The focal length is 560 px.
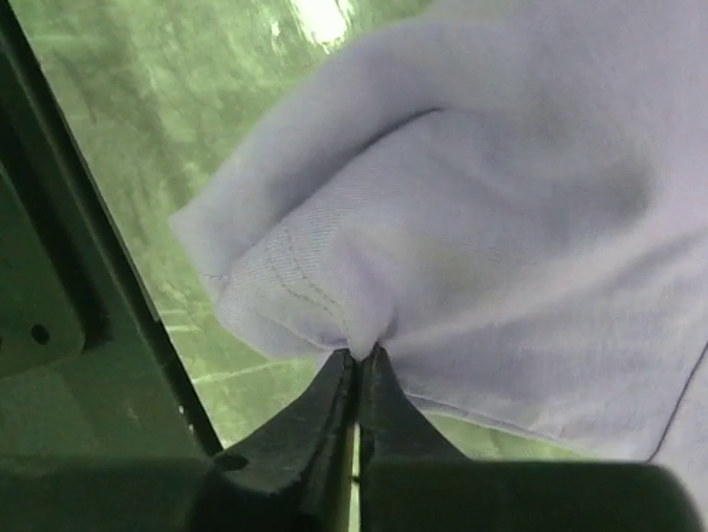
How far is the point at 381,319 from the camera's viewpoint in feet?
0.444

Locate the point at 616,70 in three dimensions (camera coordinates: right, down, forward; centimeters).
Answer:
(5.4, -4.1, 11.4)

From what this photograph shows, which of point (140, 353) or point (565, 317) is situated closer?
point (565, 317)

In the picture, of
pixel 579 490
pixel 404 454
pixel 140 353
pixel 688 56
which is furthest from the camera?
pixel 140 353

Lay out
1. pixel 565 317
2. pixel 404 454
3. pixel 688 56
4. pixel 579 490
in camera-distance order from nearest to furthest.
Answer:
pixel 579 490 < pixel 404 454 < pixel 688 56 < pixel 565 317

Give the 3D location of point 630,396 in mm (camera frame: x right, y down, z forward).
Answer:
(68, 32, 133)

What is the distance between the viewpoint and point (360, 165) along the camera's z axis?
13.0cm

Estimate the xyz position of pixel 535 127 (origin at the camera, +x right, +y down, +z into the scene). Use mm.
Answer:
(40, -30, 122)

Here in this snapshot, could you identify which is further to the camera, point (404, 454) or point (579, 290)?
point (579, 290)

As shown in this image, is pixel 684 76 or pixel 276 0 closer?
pixel 684 76

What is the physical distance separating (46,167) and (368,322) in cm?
10.1

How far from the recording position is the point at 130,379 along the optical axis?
17.2 centimetres

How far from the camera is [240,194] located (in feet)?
0.455

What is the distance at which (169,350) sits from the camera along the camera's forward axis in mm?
168

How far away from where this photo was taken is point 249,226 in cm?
14.2

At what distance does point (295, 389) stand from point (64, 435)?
0.272ft

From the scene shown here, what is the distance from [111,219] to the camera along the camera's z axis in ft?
0.530

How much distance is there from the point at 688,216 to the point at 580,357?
0.040 metres

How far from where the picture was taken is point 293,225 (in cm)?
13.5

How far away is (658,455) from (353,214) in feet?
0.325

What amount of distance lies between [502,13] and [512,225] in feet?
0.146

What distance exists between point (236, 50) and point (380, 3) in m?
0.037

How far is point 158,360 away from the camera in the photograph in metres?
0.168
